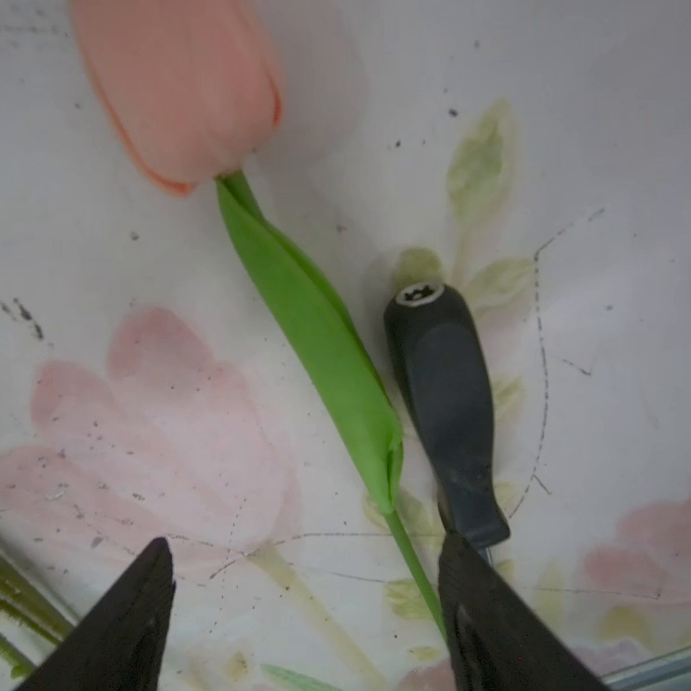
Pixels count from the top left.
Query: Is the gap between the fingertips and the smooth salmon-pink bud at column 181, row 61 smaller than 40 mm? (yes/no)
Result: no
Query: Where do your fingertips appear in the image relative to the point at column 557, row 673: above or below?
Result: above
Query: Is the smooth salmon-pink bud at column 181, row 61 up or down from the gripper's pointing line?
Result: up
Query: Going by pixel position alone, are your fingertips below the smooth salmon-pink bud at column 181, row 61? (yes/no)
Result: yes
